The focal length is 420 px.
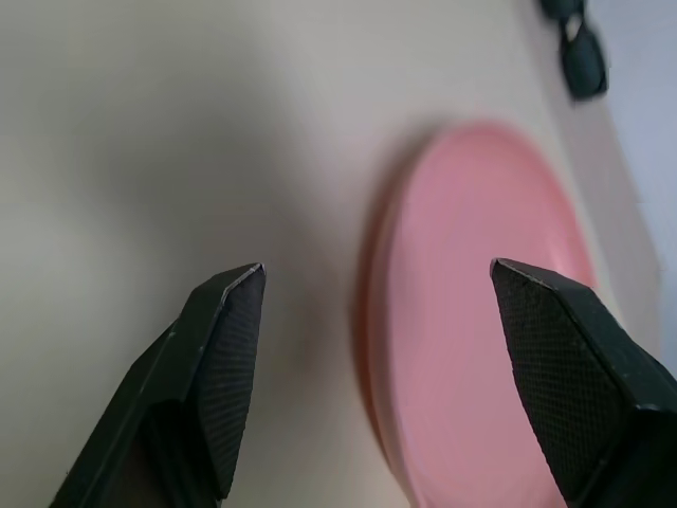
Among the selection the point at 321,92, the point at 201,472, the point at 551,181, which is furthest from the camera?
the point at 551,181

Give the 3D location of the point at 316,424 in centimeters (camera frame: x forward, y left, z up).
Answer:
(12.1, 0.5, -5.0)

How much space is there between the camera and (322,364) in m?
0.130

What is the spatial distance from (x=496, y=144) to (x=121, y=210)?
0.599ft

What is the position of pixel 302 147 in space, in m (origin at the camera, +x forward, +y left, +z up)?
(0.147, 0.011, 0.037)

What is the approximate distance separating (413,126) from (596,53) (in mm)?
311

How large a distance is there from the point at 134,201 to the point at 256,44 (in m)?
0.074

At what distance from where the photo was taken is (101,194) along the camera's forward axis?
98 mm

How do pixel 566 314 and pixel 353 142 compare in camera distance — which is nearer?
pixel 566 314

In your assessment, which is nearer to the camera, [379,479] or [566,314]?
[566,314]

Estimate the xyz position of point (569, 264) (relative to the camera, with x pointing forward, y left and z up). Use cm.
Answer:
(25.3, -14.3, -0.6)

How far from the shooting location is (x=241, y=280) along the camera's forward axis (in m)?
0.085

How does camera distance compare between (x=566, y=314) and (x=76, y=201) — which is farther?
(x=76, y=201)

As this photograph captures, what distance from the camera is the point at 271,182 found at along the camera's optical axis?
13.4 centimetres

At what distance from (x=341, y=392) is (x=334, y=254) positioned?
0.045 metres

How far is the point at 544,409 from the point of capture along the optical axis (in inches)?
3.02

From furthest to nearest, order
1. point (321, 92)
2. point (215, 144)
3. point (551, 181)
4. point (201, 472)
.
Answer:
1. point (551, 181)
2. point (321, 92)
3. point (215, 144)
4. point (201, 472)

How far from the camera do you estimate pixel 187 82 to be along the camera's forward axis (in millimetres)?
121

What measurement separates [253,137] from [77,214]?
58 mm

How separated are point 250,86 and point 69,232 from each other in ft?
0.243

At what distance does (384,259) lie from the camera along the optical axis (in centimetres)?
15.1

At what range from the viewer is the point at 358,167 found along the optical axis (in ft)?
0.534

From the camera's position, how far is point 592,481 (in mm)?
63
